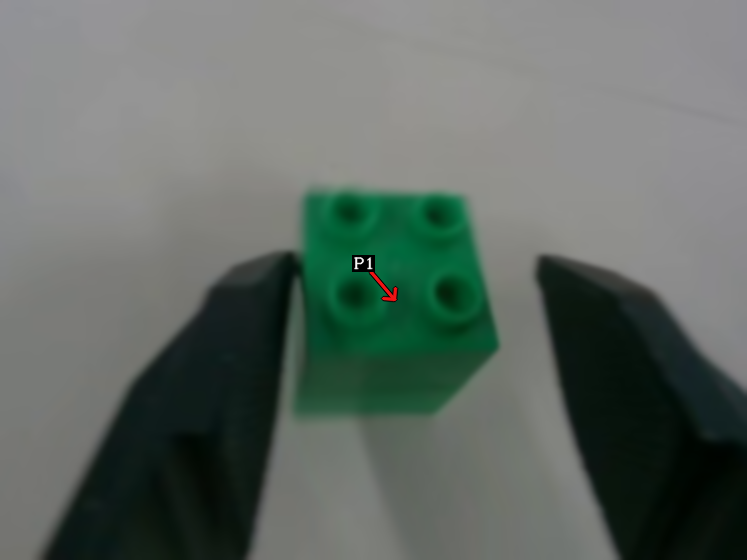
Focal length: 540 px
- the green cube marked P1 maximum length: 0.044 meters
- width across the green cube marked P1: 0.030 meters
